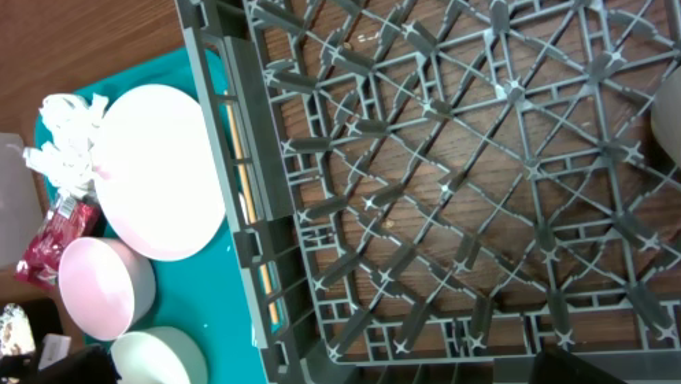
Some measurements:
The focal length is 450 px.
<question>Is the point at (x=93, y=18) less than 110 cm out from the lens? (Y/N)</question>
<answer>Y</answer>
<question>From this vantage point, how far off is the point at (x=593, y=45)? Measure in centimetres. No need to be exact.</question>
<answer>32</answer>
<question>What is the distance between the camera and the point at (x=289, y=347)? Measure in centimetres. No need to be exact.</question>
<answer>37</answer>
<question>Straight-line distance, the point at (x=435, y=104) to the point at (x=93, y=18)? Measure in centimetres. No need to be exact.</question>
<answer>40</answer>
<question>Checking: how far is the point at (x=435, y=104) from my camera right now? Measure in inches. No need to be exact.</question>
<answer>14</answer>
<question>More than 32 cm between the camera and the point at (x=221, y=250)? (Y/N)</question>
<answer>Y</answer>
